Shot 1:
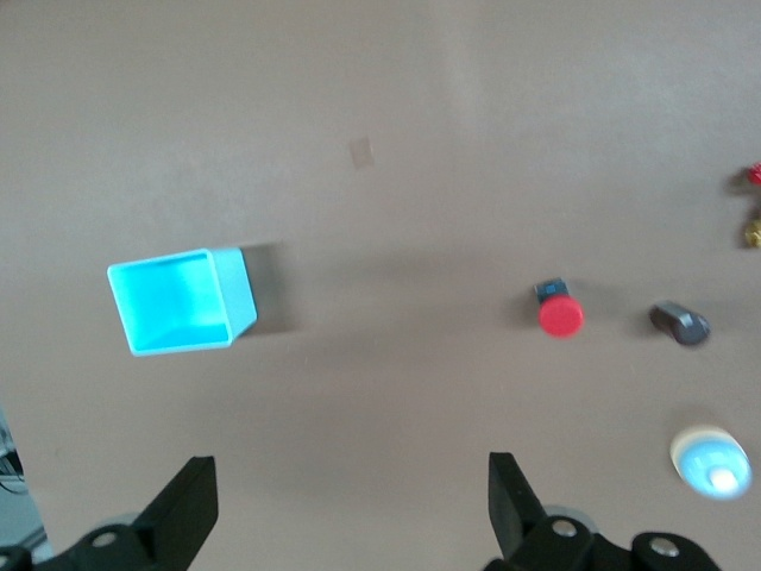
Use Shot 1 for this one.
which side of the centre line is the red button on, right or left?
right
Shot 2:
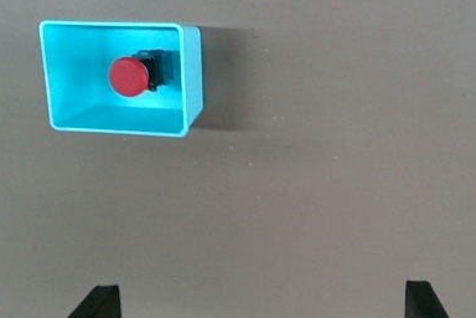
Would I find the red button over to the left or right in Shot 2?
left
